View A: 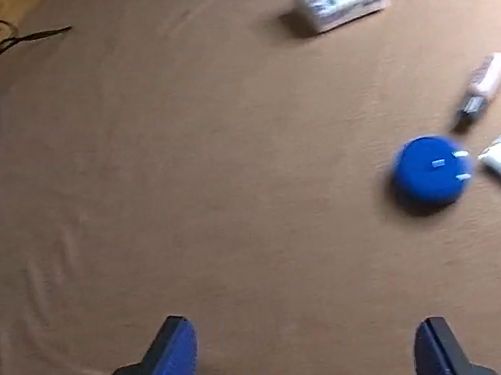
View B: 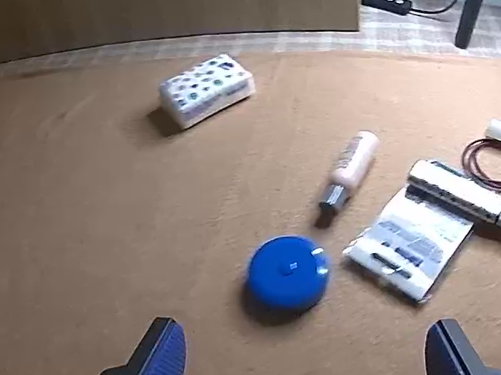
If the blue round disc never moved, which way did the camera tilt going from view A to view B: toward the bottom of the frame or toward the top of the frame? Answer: toward the top of the frame
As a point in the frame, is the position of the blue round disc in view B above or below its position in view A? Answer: below
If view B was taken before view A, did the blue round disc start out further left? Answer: yes
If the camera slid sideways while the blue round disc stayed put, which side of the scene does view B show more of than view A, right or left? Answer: right
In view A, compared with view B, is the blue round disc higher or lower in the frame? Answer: higher
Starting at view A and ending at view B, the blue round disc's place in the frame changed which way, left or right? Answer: left
